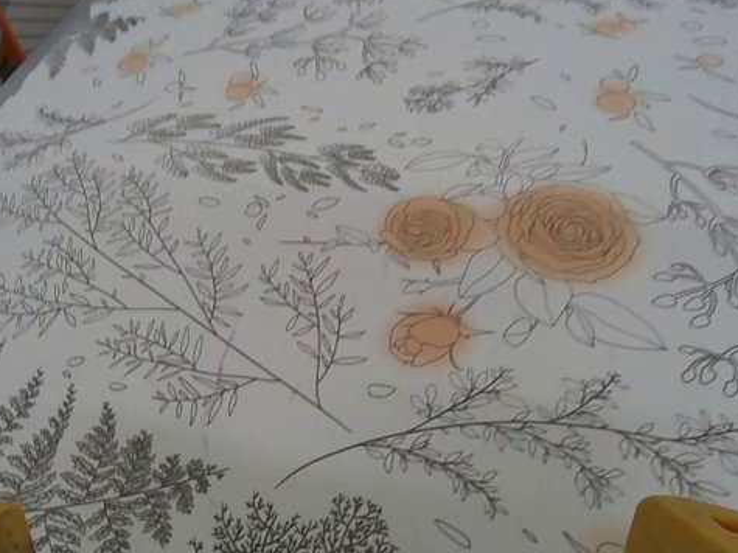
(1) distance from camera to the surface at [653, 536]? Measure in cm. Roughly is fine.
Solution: It's roughly 9 centimetres from the lens.
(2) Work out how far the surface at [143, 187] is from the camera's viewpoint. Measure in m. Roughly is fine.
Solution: Maybe 0.21 metres.
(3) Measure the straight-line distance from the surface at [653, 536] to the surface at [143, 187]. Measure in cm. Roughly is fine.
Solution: Looks like 19 centimetres.
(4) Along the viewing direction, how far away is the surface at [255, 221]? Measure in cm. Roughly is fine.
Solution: I'd say 20 centimetres.
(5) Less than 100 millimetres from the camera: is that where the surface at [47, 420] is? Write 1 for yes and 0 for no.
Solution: 0
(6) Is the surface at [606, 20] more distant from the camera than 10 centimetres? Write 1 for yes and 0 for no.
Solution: 1
